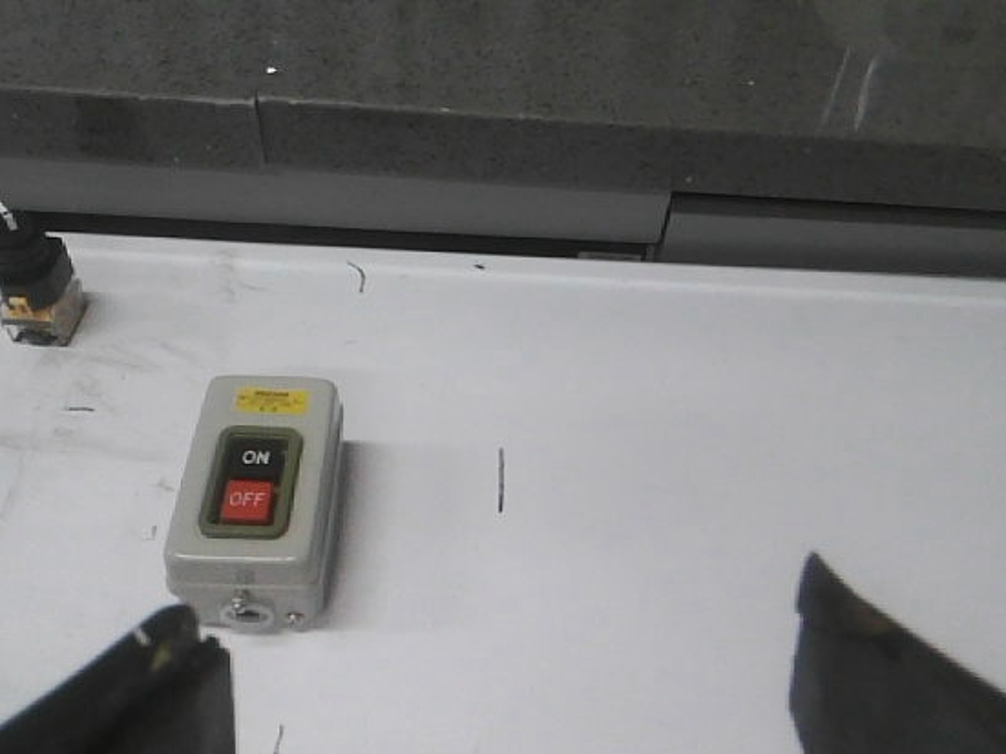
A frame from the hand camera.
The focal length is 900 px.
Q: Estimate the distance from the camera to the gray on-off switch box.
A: It's 33.9 cm away.
